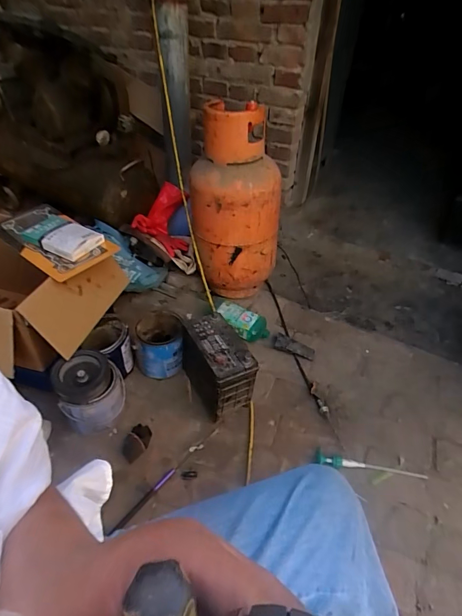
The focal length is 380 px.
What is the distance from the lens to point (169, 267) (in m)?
1.462

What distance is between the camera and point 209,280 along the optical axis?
1.411 metres

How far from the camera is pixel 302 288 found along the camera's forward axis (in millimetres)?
1513

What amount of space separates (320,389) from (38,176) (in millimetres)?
1443

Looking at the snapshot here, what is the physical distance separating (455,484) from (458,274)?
797mm

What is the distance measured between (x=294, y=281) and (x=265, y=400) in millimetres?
590

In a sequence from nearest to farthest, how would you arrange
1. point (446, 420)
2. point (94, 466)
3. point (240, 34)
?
point (94, 466), point (446, 420), point (240, 34)

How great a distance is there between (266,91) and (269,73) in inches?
2.88

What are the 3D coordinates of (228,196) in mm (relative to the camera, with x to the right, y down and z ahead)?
(-7, -343, 1159)

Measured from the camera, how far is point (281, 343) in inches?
50.11

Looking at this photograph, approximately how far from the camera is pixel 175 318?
118.1cm

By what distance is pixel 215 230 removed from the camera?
123.1cm

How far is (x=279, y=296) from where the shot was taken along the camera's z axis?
1470 mm

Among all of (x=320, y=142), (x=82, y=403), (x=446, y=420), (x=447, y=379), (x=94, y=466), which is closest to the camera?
(x=94, y=466)

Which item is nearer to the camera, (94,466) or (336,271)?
(94,466)

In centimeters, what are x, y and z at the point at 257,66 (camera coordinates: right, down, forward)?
(9.9, -90.8, 141.3)

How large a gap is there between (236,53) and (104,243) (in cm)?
100.6

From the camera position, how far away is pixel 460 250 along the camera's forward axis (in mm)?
1488

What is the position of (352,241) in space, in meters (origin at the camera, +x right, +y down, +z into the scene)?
(0.515, -0.281, 1.585)

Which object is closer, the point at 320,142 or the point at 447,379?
the point at 447,379

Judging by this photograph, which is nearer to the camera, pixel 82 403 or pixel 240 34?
pixel 82 403

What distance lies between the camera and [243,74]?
1491 mm

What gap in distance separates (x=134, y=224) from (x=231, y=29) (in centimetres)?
81.1
